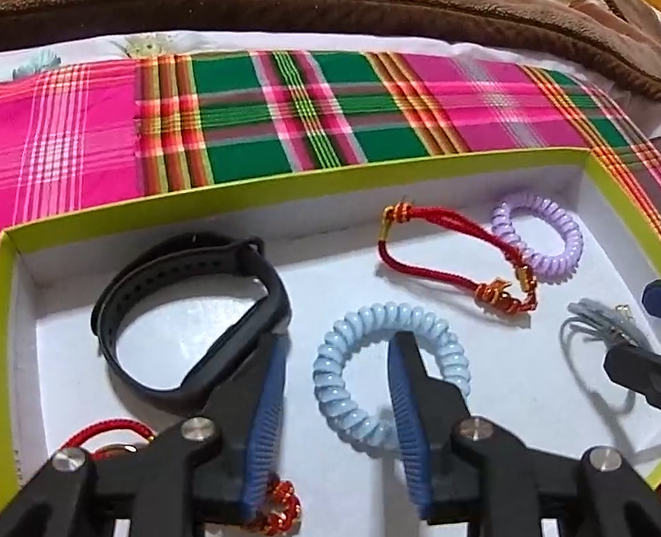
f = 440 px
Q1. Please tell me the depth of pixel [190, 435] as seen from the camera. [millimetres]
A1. ~78 millimetres

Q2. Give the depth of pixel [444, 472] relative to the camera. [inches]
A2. ~2.9 inches

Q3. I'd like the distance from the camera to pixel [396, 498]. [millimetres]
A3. ~125 millimetres

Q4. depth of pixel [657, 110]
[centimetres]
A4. ~55.5 centimetres

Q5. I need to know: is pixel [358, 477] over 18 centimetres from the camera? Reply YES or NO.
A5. NO

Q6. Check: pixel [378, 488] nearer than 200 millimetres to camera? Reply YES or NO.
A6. YES

